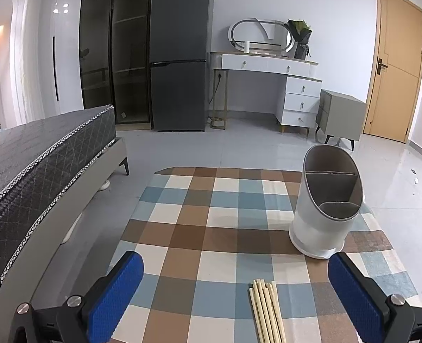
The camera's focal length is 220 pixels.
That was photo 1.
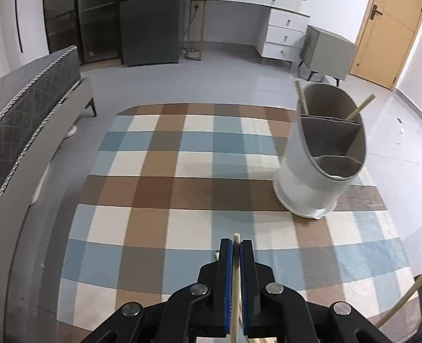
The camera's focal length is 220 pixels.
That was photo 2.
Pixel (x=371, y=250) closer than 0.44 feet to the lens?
No.
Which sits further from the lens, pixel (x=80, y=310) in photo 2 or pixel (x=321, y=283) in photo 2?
Pixel (x=321, y=283) in photo 2.
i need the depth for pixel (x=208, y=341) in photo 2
0.6 feet.
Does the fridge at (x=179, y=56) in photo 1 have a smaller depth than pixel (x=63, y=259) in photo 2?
No.
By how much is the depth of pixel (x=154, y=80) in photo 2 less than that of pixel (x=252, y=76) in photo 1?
2.4 feet.
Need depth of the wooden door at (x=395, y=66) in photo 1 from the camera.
5.7 feet.
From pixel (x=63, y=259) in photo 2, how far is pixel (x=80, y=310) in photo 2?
1.6 feet.
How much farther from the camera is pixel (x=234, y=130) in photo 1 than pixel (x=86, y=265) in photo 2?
5.7 feet.
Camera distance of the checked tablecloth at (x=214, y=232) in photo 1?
1.3 feet.
